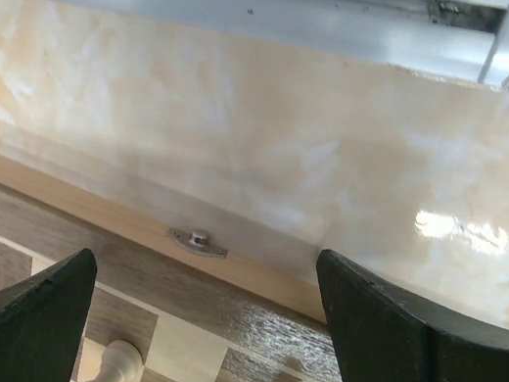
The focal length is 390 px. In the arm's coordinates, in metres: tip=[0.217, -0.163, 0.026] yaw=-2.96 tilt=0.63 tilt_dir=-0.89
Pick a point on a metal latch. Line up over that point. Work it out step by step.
Metal latch: pixel (195, 242)
Going straight down, the gripper lands at: (206, 258)
Gap right in the picture ≈ -0.009 m
Gap up in the picture ≈ 0.002 m
Picture right, in the arm's axes = (cos(yaw), sin(yaw)) = (cos(-2.96), sin(-2.96)) = (-0.984, -0.181)
Picture up, in the arm's axes = (-sin(yaw), cos(yaw)) = (0.181, -0.984)
Move = gap right × picture right + gap up × picture up = -0.009 × (-0.984, -0.181) + 0.002 × (0.181, -0.984) = (0.009, 0.000) m
New position = tip + move = (0.217, -0.163) + (0.009, 0.000) = (0.226, -0.163) m
Distance to move = √(0.009² + 0.000²) = 0.009 m
Lined up to begin with (within 0.02 m)? 0.009 < 0.02, so yes
